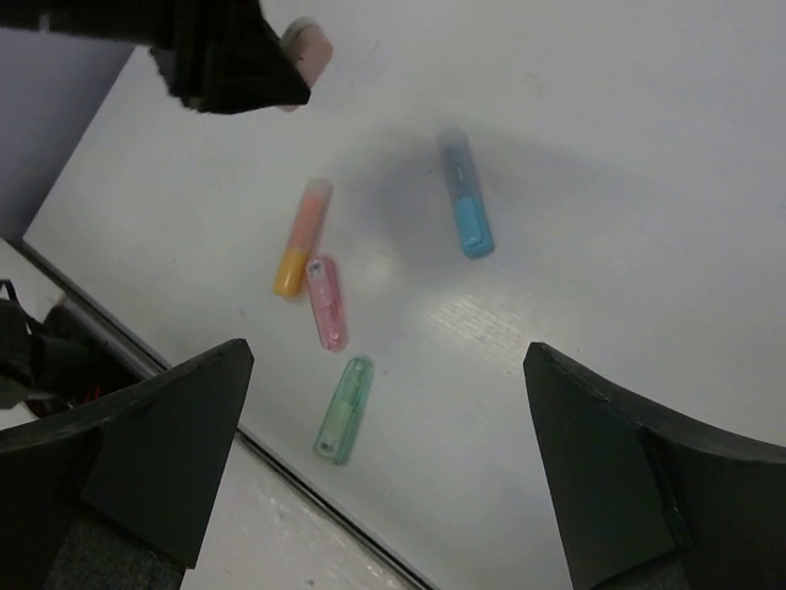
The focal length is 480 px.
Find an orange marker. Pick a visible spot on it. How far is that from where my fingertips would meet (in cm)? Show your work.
Where the fingertips would meet: pixel (384, 353), depth ≈ 14.9 cm
Orange marker: pixel (317, 193), depth ≈ 45.4 cm
Ahead = object depth − fingertip depth = 45.4 − 14.9 = 30.5 cm
Right of the fingertips ≈ -7.5 cm
Down from the fingertips ≈ -11.1 cm
Distance = √(ahead² + right² + down²) = √(30.5² + (-7.5)² + (-11.1)²) = 33.3 cm
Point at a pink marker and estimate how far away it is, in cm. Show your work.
Pixel: (321, 271)
Edge pixels: (318, 256), (333, 350)
Size in pixels = √((333 − 318)² + (350 − 256)²) = 95 px
True size ≈ 8.5 cm
Depth = focal length × true size ÷ size in pixels = 480 × 8.5 ÷ 95 = 42.9 cm
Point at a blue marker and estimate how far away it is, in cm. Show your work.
Pixel: (459, 171)
Edge pixels: (451, 196), (480, 189)
Size in pixels = √((480 − 451)² + (196 − 189)²) = 30 px
True size ≈ 2.4 cm
Depth = focal length × true size ÷ size in pixels = 480 × 2.4 ÷ 30 = 38.4 cm
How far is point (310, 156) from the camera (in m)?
0.480
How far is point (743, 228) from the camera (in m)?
0.322
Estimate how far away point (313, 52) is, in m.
0.327
